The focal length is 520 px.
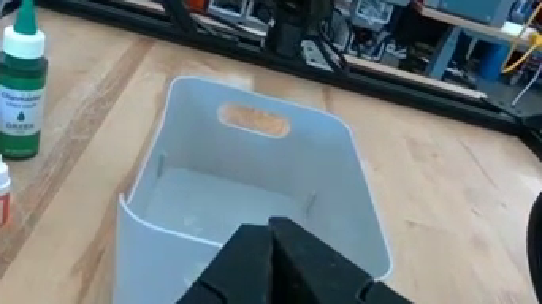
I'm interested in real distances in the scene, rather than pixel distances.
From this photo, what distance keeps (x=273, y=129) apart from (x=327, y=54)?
0.326m

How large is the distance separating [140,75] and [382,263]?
39.9 cm

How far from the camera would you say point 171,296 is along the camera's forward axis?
243mm

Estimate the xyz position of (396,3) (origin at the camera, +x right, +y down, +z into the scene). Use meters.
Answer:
(0.518, -0.621, 2.203)

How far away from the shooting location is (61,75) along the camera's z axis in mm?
512

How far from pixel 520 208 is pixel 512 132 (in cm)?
24.5

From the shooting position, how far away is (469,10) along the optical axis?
2.233m

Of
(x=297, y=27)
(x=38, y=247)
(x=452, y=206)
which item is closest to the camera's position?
(x=38, y=247)

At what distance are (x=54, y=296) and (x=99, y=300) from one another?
0.96 inches

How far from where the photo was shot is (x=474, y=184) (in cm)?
58.1

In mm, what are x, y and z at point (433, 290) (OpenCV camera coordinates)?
(118, 102, 392)

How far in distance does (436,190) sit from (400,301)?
1.619 ft

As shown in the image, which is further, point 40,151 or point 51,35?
point 51,35

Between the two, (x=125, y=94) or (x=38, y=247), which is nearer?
(x=38, y=247)

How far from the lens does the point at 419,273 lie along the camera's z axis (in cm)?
40.4

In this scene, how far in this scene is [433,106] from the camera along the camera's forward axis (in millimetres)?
758

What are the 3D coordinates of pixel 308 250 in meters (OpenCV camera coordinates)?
(0.006, 0.017, 0.088)

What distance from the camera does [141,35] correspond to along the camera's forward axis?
0.691m

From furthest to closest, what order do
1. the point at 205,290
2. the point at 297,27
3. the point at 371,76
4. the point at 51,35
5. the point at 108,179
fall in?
the point at 371,76 > the point at 297,27 > the point at 51,35 > the point at 108,179 > the point at 205,290

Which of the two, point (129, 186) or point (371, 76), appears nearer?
point (129, 186)

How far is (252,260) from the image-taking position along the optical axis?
83mm

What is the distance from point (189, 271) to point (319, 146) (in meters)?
0.195

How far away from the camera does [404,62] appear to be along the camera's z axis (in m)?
2.866
